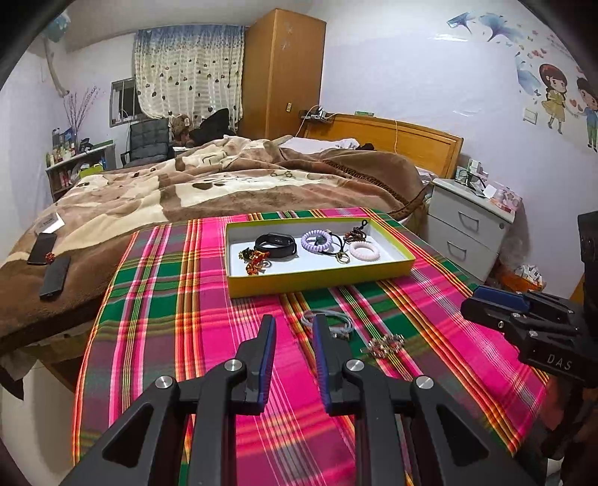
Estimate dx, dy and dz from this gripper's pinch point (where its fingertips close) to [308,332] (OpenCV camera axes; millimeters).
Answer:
(13, 42, 110)

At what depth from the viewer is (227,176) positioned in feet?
3.148

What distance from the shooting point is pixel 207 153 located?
122.7cm

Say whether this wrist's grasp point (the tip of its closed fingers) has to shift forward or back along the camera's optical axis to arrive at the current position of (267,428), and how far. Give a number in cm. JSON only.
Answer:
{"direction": "forward", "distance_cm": 1.9}

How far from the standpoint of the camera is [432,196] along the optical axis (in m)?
0.855

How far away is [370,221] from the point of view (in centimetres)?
44.1

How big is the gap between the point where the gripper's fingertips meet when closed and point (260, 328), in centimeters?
3.0

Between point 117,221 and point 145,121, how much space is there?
6.819 ft

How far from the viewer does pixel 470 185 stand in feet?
2.727

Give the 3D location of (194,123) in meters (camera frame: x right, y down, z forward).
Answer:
(-1.142, -1.541, 2.054)

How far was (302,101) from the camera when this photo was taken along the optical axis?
5.905 ft

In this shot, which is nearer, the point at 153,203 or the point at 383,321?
the point at 383,321

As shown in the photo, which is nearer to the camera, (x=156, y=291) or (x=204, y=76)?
(x=156, y=291)

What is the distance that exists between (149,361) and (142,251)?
0.229 m

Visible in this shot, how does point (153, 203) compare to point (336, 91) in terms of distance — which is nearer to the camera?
point (153, 203)

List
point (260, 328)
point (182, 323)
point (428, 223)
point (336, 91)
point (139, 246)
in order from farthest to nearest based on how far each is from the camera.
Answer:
point (336, 91), point (428, 223), point (139, 246), point (182, 323), point (260, 328)

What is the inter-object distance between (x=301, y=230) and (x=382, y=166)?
74.9 centimetres

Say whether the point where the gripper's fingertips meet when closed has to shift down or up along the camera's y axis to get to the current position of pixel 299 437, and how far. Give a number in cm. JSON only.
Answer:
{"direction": "down", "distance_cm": 10.6}

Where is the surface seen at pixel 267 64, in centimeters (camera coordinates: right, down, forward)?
(-25.7, -177.1, 148.8)

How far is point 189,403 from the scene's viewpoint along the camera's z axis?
6.2cm

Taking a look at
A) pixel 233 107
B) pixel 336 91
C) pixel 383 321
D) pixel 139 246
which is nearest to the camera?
pixel 383 321

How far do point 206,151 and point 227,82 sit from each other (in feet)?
5.029

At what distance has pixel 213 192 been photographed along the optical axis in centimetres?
73.7

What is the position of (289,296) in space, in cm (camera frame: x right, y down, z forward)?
(-0.9, 4.4, 28.5)

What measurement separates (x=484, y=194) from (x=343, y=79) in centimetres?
158.8

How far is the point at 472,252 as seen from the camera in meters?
0.761

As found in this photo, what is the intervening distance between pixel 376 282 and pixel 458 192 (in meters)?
0.768
